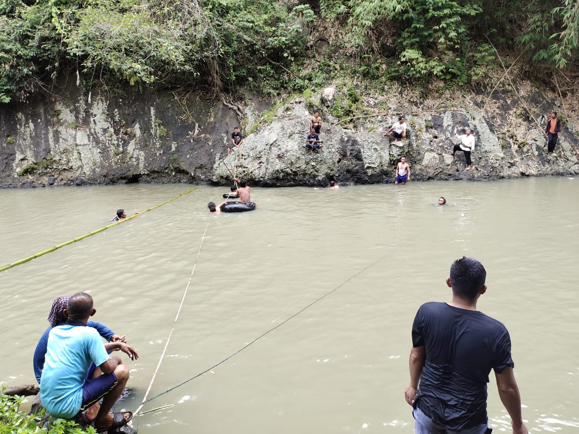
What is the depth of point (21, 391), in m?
3.367
